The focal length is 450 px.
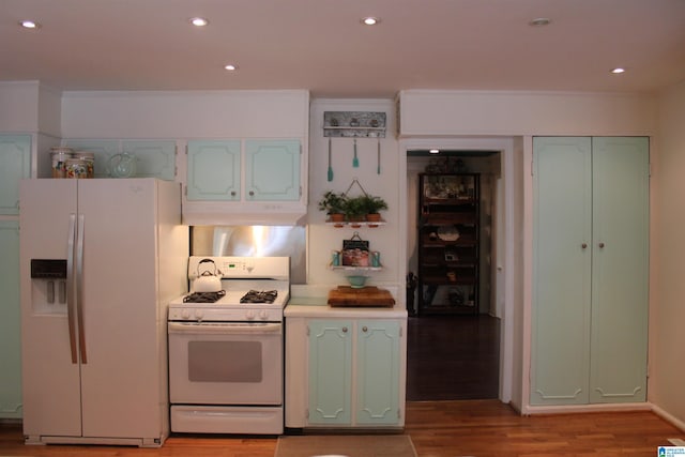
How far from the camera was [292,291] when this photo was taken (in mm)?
3586

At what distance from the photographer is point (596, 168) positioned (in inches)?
134

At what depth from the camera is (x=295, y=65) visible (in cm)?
278

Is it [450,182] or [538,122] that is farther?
[450,182]

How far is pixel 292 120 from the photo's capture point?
3.33m

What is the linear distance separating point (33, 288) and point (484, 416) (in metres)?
3.33

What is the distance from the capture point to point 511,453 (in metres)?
2.89

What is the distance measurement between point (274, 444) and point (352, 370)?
0.71 metres

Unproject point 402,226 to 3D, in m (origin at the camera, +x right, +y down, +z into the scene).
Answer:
(0.49, -0.02, 3.63)

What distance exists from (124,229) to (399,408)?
7.27 feet

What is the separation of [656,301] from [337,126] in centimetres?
283

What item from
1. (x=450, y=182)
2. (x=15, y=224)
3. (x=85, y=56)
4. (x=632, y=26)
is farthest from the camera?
(x=450, y=182)

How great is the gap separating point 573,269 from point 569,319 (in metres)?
0.39

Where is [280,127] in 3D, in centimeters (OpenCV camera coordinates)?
(-46, -75, 333)

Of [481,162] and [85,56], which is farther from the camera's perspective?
[481,162]

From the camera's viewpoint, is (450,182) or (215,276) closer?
(215,276)

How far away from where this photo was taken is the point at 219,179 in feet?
11.0

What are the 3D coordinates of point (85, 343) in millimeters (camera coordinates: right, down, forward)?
(-1688, 751, 2918)

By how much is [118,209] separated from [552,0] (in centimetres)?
270

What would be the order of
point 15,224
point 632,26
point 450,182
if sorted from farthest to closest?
point 450,182, point 15,224, point 632,26

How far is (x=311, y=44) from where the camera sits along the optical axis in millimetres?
2436

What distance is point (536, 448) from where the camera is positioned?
9.66 feet

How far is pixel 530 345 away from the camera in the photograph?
3408 millimetres
